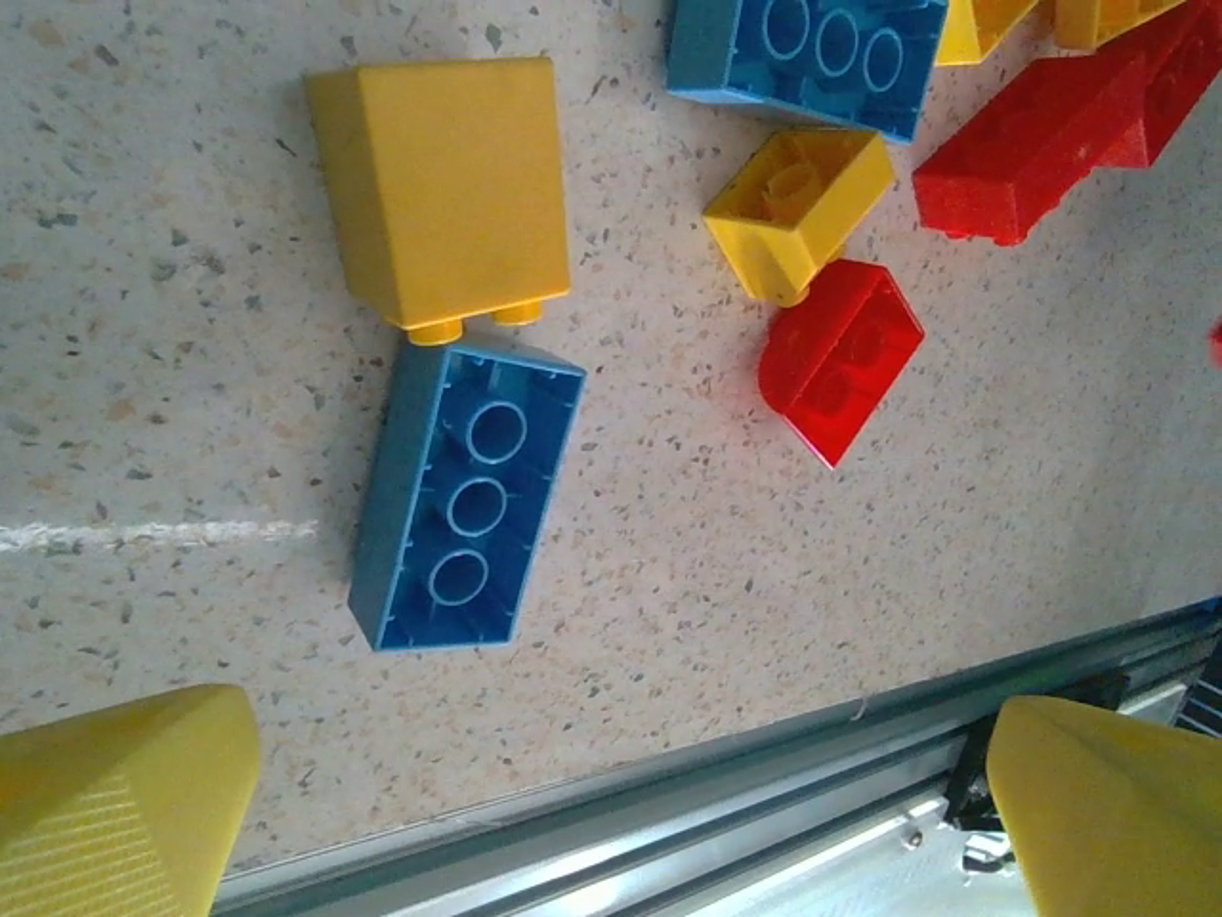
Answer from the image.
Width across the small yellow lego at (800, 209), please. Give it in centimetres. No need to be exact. Roughly 4 centimeters
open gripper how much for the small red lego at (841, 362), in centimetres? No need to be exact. Roughly 4 centimeters
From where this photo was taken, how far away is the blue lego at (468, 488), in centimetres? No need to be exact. Roughly 15 centimeters
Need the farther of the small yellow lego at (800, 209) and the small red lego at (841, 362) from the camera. The small red lego
